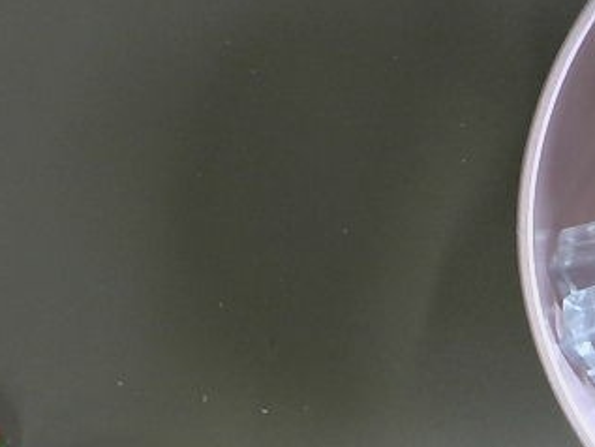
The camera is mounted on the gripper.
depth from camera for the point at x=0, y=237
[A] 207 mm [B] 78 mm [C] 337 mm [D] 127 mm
C
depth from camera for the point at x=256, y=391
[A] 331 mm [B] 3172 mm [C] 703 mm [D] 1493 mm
A
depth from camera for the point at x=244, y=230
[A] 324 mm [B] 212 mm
A
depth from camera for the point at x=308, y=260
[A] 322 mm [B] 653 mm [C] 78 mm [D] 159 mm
A
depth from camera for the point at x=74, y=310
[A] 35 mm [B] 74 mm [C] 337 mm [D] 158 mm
C
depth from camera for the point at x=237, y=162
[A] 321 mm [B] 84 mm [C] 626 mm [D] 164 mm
A
